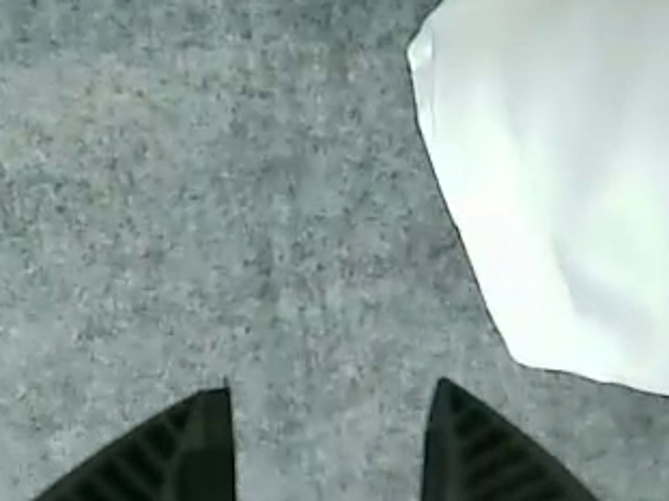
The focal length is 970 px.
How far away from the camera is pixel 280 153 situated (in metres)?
0.23

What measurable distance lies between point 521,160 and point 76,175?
4.27 inches

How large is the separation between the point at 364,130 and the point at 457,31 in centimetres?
3.1

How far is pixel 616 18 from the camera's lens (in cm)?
22.4

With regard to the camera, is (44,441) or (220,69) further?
(44,441)

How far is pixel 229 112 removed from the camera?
0.763 ft

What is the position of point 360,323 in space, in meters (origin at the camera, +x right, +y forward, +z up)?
(0.006, 0.240, -0.018)

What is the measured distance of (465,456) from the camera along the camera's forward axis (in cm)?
11.5

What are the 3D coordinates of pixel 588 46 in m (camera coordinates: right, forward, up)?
(0.058, 0.225, 0.047)

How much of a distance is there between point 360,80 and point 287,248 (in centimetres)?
4.4

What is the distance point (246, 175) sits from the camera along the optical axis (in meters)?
0.23

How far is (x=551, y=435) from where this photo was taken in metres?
0.24

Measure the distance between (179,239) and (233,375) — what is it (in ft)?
0.12

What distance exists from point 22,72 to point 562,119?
0.13m

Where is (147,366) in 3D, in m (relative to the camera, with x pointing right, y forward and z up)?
(-0.048, 0.246, -0.030)

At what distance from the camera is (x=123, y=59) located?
23.2cm

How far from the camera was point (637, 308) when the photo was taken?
23.4cm

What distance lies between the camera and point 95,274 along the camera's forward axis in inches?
9.56

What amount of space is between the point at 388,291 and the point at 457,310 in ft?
0.06
